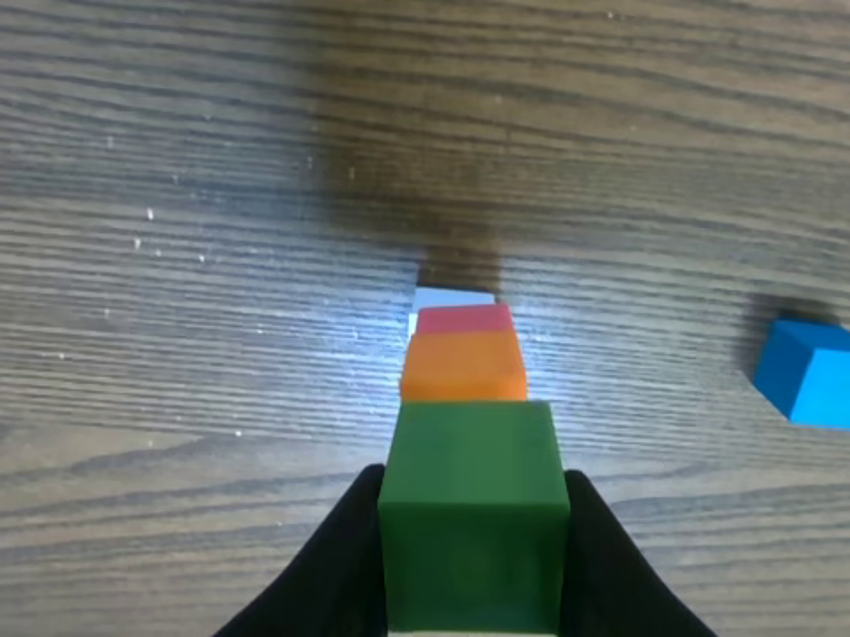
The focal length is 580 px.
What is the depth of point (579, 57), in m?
0.167
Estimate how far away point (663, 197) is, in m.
0.181
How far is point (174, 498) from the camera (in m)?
0.217
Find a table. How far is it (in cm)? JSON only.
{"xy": [117, 213], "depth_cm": 18.0}
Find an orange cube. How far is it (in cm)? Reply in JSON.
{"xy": [464, 370], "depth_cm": 12.5}
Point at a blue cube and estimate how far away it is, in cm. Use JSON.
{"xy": [822, 374], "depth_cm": 17.5}
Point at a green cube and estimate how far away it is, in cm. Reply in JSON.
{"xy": [473, 515], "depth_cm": 8.2}
